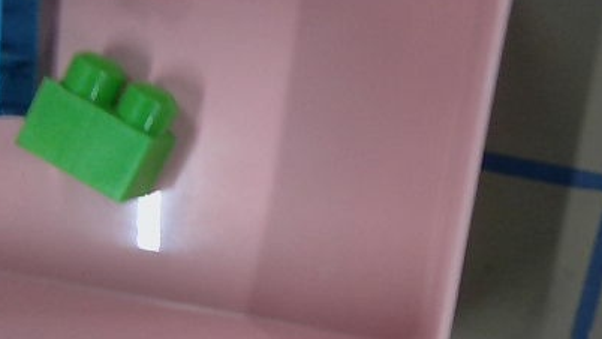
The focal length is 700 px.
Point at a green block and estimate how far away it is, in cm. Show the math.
Position in the image: (98, 129)
Edge pixels: (75, 176), (127, 83)
Size in pixels = sqrt((127 - 75)^2 + (176 - 83)^2) = 107 px
Real size: about 5.4 cm
Distance = focal length * real size / size in pixels = 700 * 5.4 / 107 = 35.3 cm
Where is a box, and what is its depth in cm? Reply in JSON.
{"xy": [324, 32], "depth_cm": 36.4}
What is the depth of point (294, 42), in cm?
36.6
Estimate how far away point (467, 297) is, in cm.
37.4
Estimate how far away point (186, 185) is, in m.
0.380
